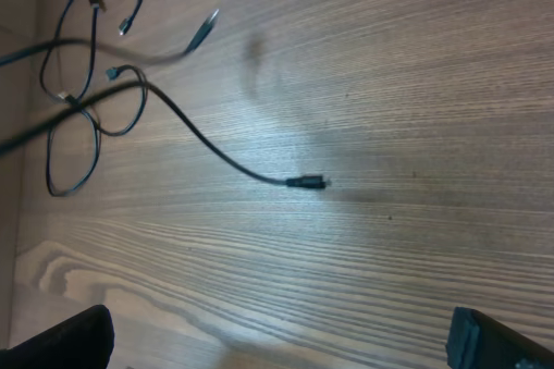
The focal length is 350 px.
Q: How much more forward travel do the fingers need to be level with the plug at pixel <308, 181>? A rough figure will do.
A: The plug at pixel <308, 181>: 30 cm.
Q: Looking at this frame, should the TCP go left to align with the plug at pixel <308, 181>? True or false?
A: false
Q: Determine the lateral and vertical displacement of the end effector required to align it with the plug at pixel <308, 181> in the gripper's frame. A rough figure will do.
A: You'd move 2 cm to the right and 8 cm down.
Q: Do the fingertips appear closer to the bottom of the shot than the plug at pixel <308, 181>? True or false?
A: True.
